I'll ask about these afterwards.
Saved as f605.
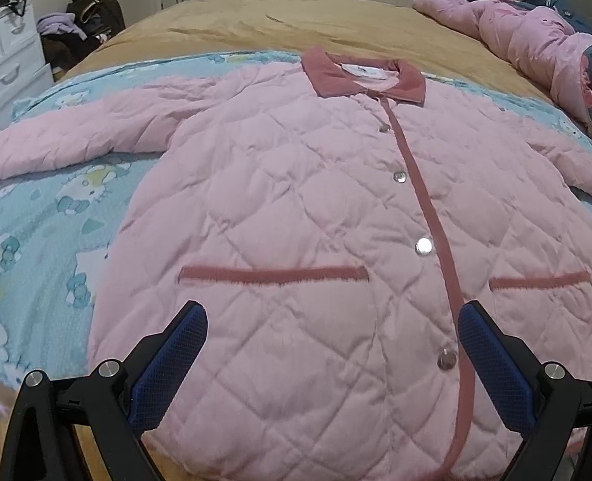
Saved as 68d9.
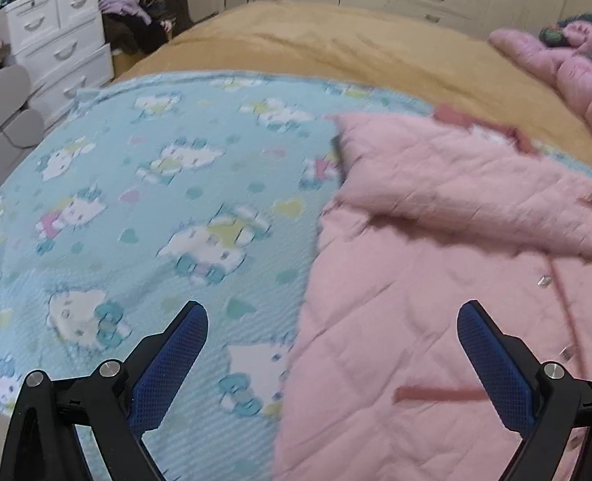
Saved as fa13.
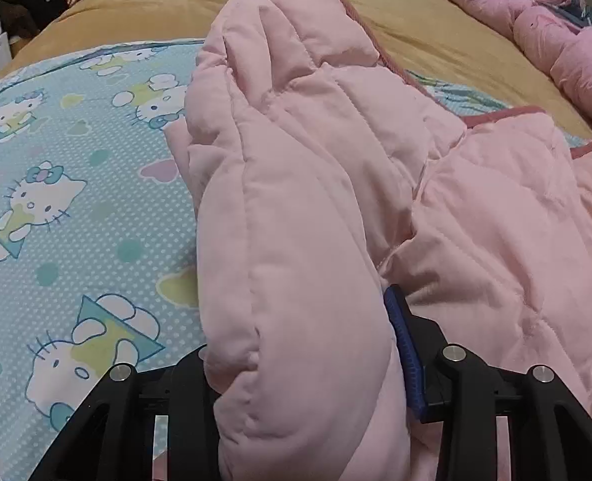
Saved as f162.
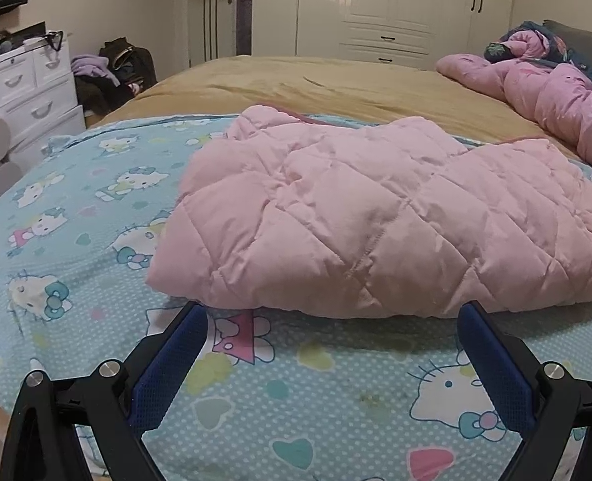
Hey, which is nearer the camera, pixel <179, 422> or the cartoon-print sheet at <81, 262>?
pixel <179, 422>

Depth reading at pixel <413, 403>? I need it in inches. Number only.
7.3

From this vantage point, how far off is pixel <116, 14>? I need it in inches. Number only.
58.9

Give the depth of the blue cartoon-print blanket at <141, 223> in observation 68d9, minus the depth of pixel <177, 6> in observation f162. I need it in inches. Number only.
-75.3

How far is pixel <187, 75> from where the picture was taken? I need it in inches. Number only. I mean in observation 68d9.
21.2

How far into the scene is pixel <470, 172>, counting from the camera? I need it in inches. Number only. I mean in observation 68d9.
12.2

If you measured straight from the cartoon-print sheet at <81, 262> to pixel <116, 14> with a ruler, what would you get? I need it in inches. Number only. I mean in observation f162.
91.7

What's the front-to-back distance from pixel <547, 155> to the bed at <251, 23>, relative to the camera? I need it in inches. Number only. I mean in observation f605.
17.2

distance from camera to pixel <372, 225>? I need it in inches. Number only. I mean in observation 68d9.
12.1

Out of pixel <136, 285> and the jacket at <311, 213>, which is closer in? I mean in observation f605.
pixel <136, 285>

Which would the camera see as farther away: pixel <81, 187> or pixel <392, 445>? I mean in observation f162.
pixel <81, 187>

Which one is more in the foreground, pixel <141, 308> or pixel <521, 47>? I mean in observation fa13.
pixel <141, 308>

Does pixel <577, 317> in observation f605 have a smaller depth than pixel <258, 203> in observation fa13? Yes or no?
No.

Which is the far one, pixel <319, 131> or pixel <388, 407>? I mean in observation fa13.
pixel <319, 131>

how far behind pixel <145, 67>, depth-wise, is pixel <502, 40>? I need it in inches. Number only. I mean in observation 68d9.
17.0

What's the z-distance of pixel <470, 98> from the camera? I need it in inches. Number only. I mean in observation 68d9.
23.5

